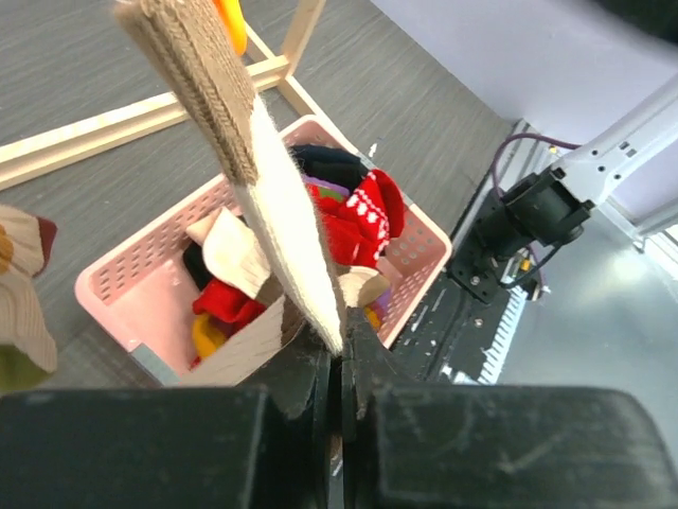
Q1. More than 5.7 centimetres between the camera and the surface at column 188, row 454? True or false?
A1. false

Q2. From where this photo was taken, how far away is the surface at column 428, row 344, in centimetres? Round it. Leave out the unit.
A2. 52

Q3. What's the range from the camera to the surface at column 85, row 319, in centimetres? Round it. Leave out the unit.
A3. 38

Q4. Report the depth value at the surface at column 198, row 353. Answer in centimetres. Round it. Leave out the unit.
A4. 39

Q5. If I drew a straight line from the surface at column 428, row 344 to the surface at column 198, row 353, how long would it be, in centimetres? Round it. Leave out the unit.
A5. 26

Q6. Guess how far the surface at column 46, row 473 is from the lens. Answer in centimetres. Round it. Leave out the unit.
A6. 3

